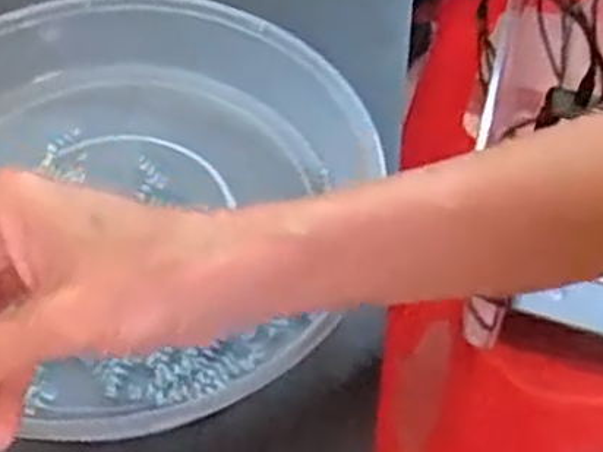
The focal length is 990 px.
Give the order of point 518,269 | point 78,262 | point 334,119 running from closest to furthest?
point 78,262, point 518,269, point 334,119

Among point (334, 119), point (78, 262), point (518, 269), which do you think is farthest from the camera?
point (334, 119)

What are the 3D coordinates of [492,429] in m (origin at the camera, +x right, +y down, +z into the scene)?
(0.147, 0.157, 0.773)

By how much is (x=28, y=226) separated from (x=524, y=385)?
0.523m

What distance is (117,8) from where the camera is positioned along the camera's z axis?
0.486 meters

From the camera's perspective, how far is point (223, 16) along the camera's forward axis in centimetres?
48.4

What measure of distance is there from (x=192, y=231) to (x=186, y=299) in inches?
0.83

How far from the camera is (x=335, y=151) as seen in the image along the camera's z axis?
1.514 feet

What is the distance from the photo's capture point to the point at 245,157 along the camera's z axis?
488 mm

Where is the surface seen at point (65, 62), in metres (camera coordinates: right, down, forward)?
(-0.118, -0.082, 0.485)

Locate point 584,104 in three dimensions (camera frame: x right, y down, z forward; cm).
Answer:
(22.6, -9.7, 79.3)

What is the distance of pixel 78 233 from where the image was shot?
0.989 ft

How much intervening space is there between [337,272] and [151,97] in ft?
0.662

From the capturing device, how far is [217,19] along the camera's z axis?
1.590 feet

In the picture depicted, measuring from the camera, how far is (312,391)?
41.4 centimetres

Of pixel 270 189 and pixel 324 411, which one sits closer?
pixel 324 411

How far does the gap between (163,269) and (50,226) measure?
38 millimetres

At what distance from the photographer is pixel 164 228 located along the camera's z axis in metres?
0.308

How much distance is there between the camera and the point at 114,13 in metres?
0.485

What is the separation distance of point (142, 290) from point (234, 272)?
2.9 cm

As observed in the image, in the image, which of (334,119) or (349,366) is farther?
(334,119)

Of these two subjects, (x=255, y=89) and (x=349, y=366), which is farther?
(x=255, y=89)

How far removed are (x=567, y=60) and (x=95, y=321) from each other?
61.7 cm
